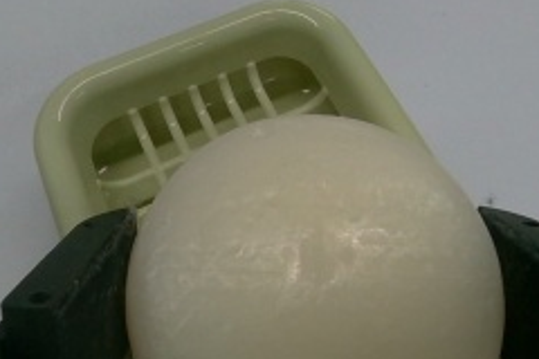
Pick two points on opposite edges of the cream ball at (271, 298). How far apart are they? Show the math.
Real span ≈ 6.1 cm
Edges: (126, 298), (501, 298)
Apparent span = 501 - 126 = 375 px
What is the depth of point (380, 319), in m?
0.071
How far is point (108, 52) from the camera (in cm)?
16.4
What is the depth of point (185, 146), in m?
0.133
